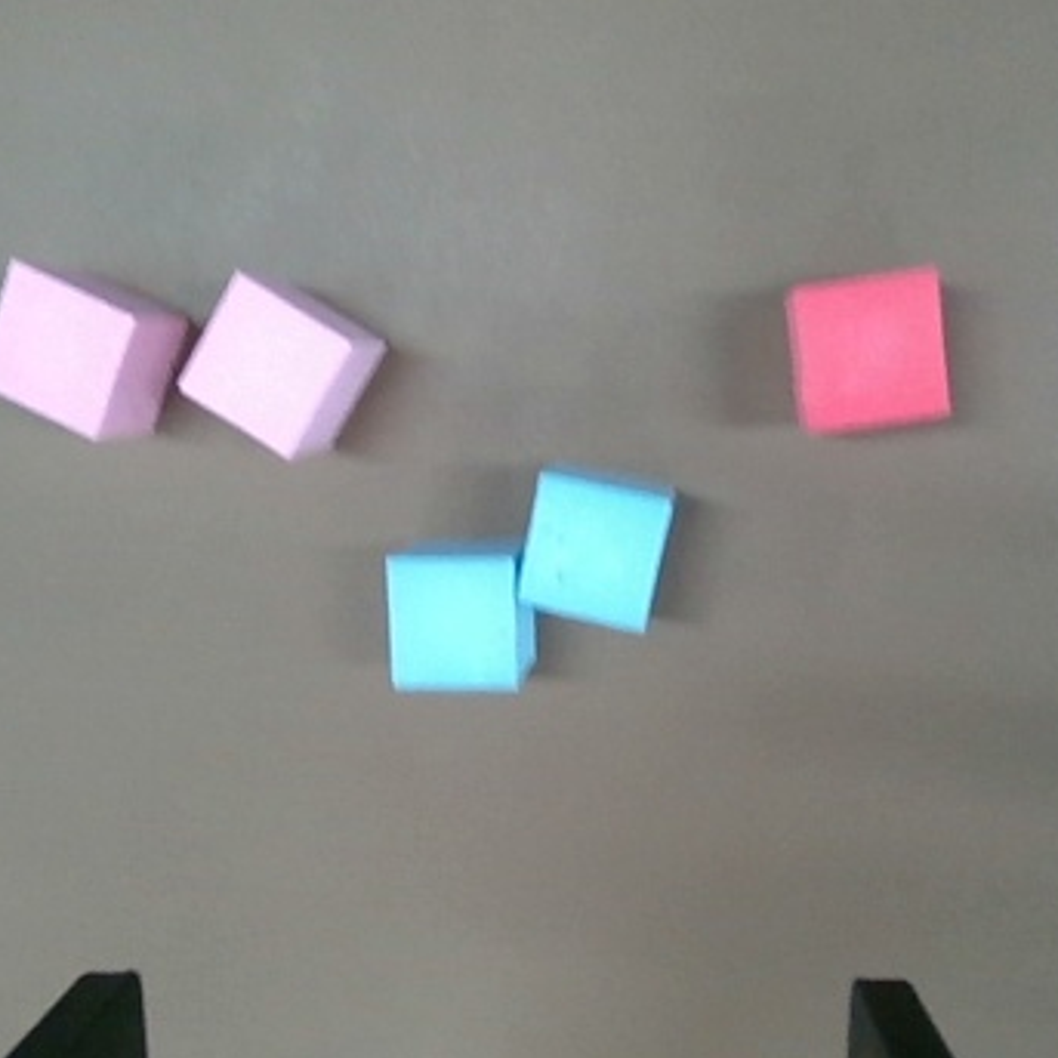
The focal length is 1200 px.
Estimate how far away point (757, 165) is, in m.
0.555
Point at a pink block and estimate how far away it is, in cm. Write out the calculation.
Pixel: (285, 365)
Edges: (245, 428), (317, 302)
Size in the image = √((317 − 245)² + (428 − 302)²) = 145 px
Physical size ≈ 6.6 cm
Distance = focal length × physical size ÷ size in the image = 1200 × 6.6 ÷ 145 = 54.6 cm
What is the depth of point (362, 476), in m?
0.604
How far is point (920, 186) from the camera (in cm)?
55.0
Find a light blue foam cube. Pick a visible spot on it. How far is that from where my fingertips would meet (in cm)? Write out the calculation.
Where the fingertips would meet: pixel (496, 1048), depth ≈ 16.4 cm
Light blue foam cube: pixel (599, 529), depth ≈ 53.7 cm
Ahead = object depth − fingertip depth = 53.7 − 16.4 = 37.3 cm
Right of the fingertips ≈ 2.3 cm
Down from the fingertips ≈ -9.2 cm
Distance = √(ahead² + right² + down²) = √(37.3² + 2.3² + (-9.2)²) = 38.5 cm
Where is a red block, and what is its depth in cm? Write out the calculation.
Pixel: (865, 334)
Edges: (862, 280), (877, 427)
Size in the image = √((877 − 862)² + (427 − 280)²) = 148 px
Physical size ≈ 6.2 cm
Distance = focal length × physical size ÷ size in the image = 1200 × 6.2 ÷ 148 = 50.3 cm
